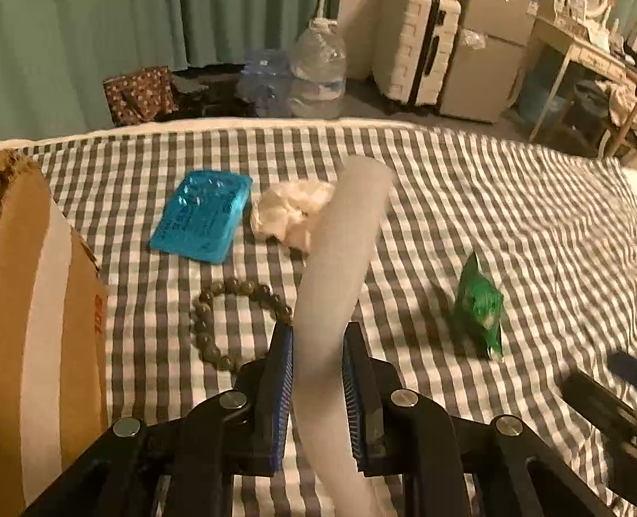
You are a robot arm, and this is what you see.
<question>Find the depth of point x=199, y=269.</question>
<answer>26 centimetres</answer>
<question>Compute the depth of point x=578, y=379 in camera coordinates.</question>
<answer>22 centimetres</answer>
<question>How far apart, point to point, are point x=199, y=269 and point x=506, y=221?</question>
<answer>30 centimetres</answer>
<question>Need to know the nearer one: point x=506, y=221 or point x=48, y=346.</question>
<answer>point x=48, y=346</answer>
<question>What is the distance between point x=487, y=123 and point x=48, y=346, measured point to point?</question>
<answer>198 centimetres</answer>
